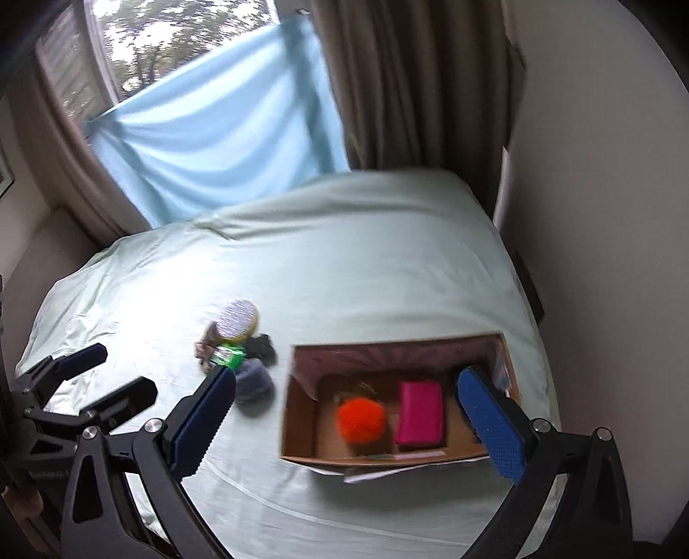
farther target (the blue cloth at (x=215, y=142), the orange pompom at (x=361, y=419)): The blue cloth
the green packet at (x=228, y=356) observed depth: 434 millimeters
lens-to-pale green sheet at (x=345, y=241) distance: 615 millimeters
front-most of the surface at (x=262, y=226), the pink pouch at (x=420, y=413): The pink pouch at (x=420, y=413)
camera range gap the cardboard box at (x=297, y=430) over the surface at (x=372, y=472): 78 millimeters
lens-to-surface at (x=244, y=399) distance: 414 millimeters
